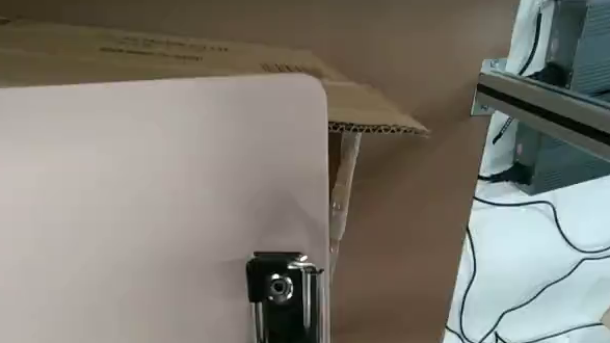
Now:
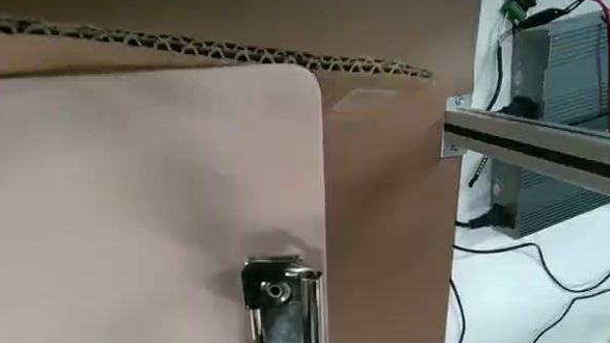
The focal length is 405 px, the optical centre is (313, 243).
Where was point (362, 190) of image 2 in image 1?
[396, 139]
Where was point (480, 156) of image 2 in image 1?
[507, 117]
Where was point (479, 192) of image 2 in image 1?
[503, 149]
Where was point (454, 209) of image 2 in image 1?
[478, 164]
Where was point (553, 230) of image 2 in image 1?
[568, 190]
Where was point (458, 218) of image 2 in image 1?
[481, 172]
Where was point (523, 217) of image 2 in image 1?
[540, 176]
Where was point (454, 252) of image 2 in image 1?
[473, 202]
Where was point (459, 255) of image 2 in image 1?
[478, 206]
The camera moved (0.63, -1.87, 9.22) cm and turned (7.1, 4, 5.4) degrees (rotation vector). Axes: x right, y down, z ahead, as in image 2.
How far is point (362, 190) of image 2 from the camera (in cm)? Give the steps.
Same point in image 1: (396, 139)
Lens distortion: small
With the camera's turn undone = (396, 139) rotated by (-7.1, -4, -5.4) degrees = (358, 186)
Disparity in x = 358 - 362 = -4 px, too small to triangulate
Estimated depth ≈ 50.6 cm
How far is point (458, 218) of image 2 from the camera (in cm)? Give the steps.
Same point in image 1: (481, 172)
Lens distortion: small
With the camera's turn undone = (481, 172) rotated by (-7.1, -4, -5.4) degrees = (442, 210)
Disparity in x = 442 - 458 = -16 px
Pixels from centre = 442 - 313 = 129 px
Depth = (focal length * move right - pixels from centre * move ahead) / disparity = (405 * 0.63 - 129 * 9.22) / (-16) = (255.15 - 1189.38) / (-16) = -934.23 / (-16) = 58.4 cm
